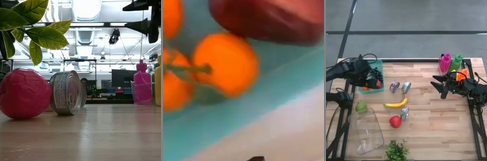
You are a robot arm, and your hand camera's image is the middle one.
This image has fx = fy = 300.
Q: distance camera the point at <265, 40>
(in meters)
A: 0.200m.
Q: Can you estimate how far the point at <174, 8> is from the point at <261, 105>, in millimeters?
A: 96mm.
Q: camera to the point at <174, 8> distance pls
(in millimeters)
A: 201mm.
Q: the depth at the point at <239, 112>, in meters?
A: 0.246m.
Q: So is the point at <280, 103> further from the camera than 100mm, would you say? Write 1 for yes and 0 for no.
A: 1
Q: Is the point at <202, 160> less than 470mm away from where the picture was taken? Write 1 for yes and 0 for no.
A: 1
